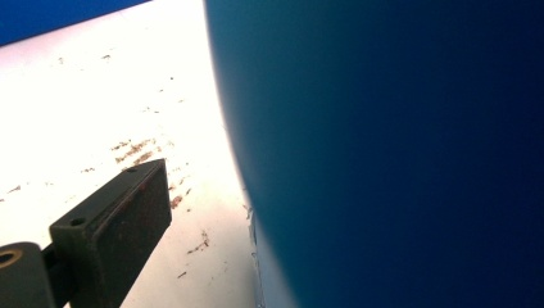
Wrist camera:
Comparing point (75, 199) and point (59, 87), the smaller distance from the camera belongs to point (75, 199).
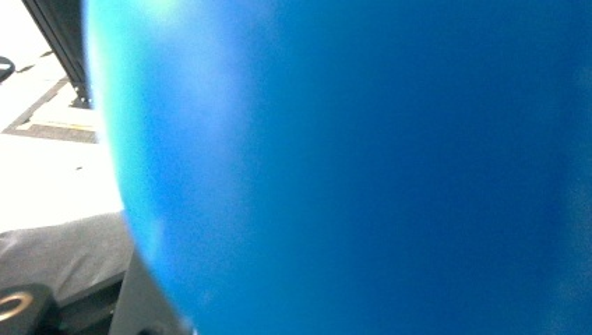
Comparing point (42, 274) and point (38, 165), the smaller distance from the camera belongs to point (42, 274).
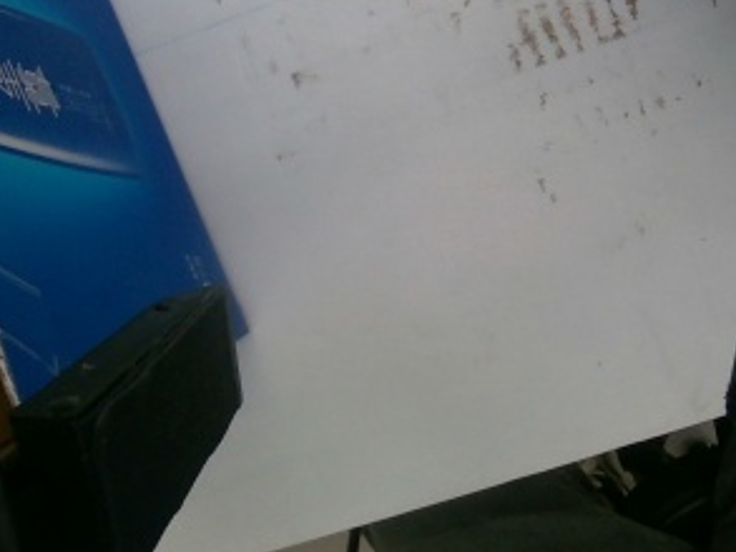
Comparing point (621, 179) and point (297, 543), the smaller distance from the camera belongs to point (621, 179).
